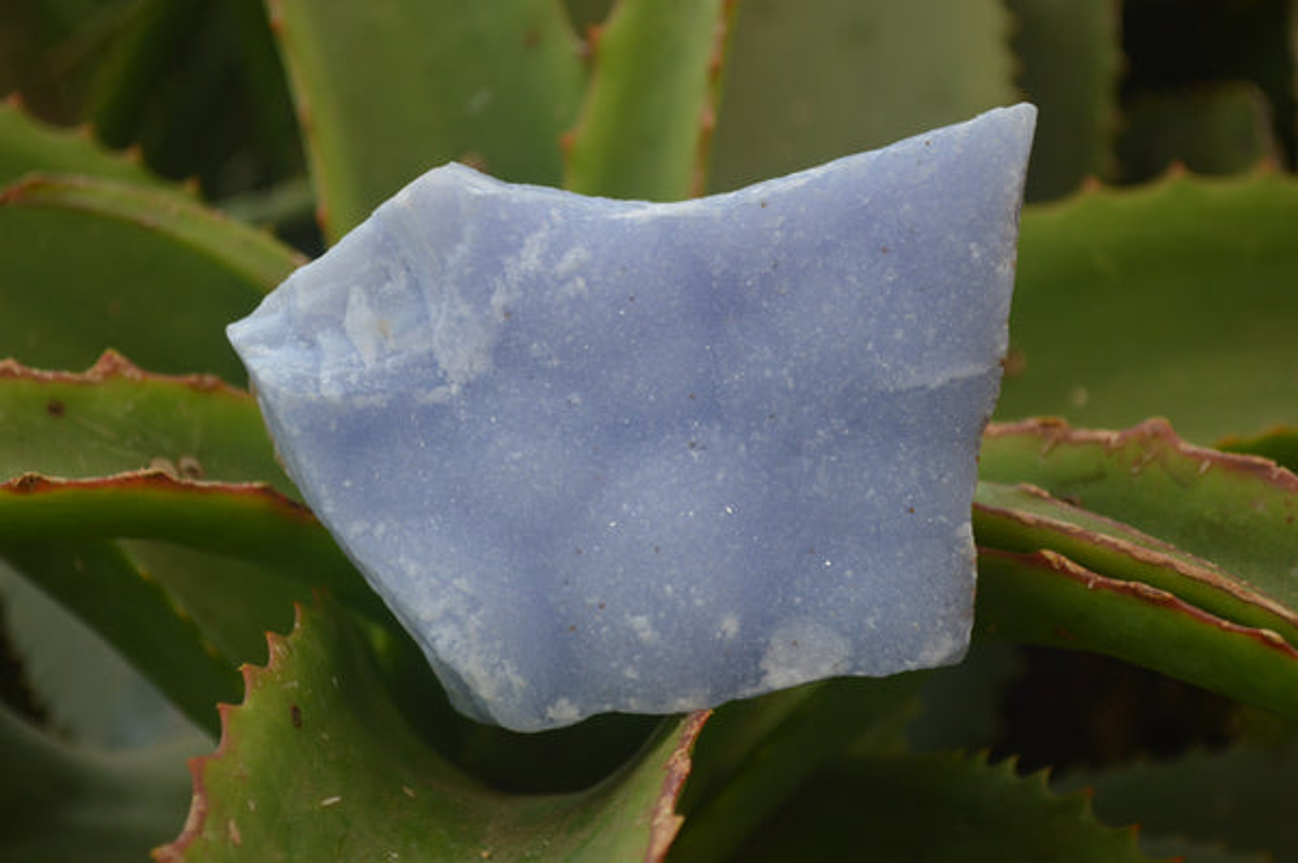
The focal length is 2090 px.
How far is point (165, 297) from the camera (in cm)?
38.0
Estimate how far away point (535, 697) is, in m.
0.293
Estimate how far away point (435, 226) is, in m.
0.290
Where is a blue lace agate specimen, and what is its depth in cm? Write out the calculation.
Pixel: (658, 422)
Edge pixels: (295, 474), (996, 370)
Size in the image = √((996 - 295)² + (474 - 370)²) = 709 px
True size ≈ 9.8 cm
Distance = focal length × true size / size in the image = 2090 × 9.8 / 709 = 28.9 cm
